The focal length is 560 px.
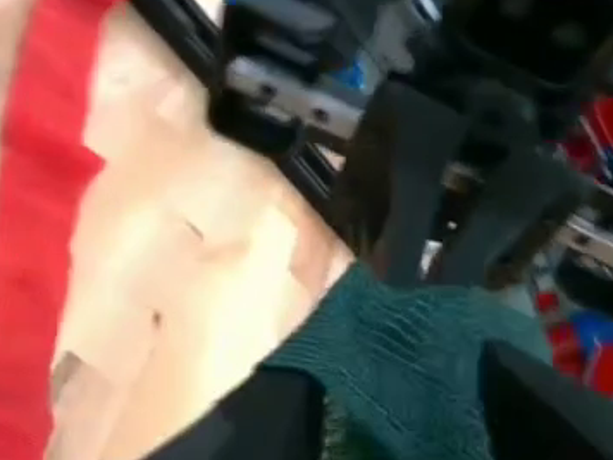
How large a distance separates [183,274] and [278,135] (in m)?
0.22

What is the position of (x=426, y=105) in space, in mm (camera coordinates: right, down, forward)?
(37, -38, 169)

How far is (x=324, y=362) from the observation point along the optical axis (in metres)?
0.09

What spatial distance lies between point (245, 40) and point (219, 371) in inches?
10.01

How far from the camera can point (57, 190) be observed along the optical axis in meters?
0.34

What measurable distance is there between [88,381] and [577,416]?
285mm

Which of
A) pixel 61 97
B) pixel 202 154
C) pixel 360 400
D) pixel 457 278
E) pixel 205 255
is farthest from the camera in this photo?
pixel 202 154

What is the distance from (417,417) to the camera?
94 millimetres

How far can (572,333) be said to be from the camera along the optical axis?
3058 millimetres

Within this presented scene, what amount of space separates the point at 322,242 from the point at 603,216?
40.8 centimetres

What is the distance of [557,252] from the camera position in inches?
8.25

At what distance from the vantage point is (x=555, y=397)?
76mm

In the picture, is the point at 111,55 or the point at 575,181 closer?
the point at 575,181

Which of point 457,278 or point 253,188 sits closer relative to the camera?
point 457,278

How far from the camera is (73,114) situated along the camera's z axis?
0.39 meters

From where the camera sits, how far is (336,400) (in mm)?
91

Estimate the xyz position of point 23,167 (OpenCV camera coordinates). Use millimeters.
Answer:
(-162, -35, 334)

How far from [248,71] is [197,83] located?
364 millimetres

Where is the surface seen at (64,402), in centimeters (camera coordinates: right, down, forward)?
(-12.3, 8.8, 28.8)

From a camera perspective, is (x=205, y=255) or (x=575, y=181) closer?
(x=575, y=181)

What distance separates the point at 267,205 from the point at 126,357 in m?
0.24

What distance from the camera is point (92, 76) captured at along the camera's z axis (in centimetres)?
42.6

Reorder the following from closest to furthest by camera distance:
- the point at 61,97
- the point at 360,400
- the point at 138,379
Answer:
the point at 360,400, the point at 138,379, the point at 61,97
